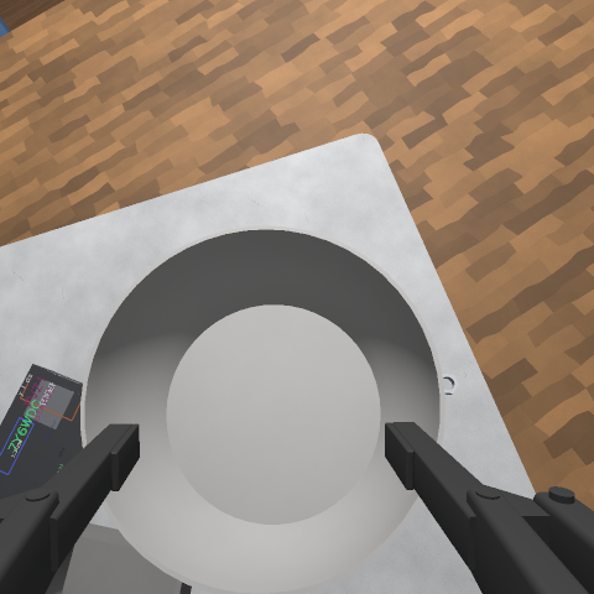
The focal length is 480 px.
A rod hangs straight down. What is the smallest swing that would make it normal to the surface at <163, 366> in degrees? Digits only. 62
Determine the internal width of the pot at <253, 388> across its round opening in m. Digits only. 0.197
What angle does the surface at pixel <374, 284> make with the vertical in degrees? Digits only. 7
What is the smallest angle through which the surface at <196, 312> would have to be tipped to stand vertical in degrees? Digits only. 26
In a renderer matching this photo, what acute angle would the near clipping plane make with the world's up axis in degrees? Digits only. 70
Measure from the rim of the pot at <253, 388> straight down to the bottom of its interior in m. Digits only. 0.077
